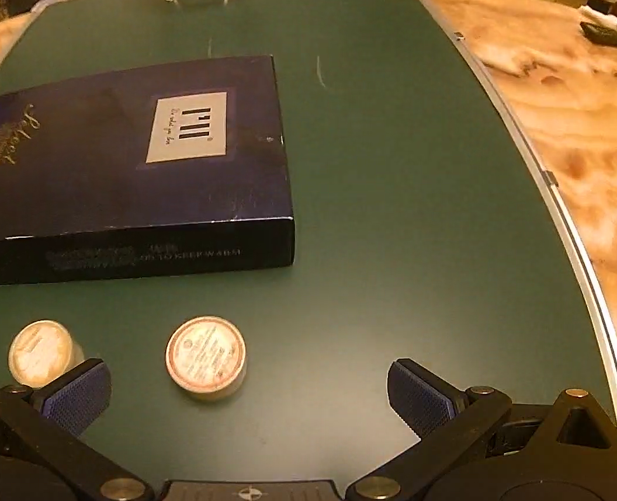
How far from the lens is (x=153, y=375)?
0.730ft

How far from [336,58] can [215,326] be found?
0.301m

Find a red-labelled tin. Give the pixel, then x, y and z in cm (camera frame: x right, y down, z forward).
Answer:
[205,358], at (-5.0, 5.3, 20.7)

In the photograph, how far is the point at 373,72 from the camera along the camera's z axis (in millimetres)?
387

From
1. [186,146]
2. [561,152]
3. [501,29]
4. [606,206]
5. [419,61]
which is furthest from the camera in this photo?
[501,29]

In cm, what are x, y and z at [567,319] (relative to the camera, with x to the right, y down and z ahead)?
(17.6, 4.5, 25.4)

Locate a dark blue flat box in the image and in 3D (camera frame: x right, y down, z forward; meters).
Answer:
[114, 173], at (-0.114, -0.047, 0.239)

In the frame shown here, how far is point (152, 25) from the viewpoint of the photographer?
0.438 metres

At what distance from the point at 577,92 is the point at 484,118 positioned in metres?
0.205

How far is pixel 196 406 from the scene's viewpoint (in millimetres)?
215

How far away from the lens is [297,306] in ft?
0.824

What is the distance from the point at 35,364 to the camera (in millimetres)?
196

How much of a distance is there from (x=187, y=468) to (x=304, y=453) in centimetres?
6.1

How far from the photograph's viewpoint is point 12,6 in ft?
4.507

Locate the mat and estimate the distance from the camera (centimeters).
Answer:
[401, 208], 29.6 centimeters

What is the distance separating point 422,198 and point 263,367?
16.2cm

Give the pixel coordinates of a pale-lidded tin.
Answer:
(42,354)

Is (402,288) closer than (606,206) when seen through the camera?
Yes

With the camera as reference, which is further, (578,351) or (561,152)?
(561,152)

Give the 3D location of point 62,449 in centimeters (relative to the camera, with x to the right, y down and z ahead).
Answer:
(-4.1, 3.5, 6.1)

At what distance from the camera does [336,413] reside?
21.8 centimetres
